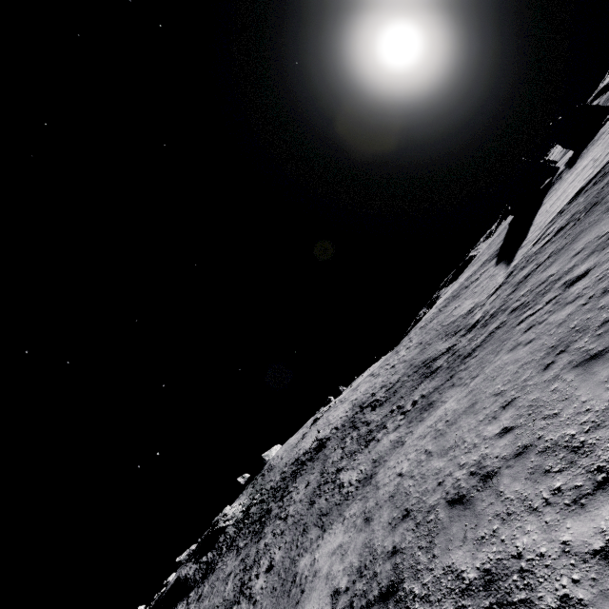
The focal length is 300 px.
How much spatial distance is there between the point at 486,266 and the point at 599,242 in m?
25.3

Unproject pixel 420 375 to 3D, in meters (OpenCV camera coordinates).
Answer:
(8.47, 5.19, 22.31)

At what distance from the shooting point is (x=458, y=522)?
20.3ft

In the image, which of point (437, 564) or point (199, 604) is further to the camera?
point (199, 604)

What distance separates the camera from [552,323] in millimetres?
8984

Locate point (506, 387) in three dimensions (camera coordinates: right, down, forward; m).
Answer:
(5.74, 2.36, 8.65)

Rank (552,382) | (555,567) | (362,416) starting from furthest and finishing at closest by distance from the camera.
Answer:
(362,416) > (552,382) > (555,567)

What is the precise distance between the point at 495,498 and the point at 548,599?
232 centimetres

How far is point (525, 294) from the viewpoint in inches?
526

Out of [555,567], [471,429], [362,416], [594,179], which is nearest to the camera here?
[555,567]

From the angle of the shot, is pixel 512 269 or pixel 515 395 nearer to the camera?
pixel 515 395

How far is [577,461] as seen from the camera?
469cm

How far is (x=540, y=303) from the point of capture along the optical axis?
11.1 metres

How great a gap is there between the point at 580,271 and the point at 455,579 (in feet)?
32.2

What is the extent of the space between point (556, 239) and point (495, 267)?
1409cm

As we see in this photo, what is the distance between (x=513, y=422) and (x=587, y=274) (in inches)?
222

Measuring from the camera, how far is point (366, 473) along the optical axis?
54.9ft

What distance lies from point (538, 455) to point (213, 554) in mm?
47597

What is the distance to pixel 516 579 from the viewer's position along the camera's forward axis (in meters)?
4.11

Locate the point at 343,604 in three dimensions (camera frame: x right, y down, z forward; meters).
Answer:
(1.03, 8.01, 8.12)

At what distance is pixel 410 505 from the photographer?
8641 millimetres

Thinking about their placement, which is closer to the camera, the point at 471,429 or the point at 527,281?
the point at 471,429

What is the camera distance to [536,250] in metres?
17.9
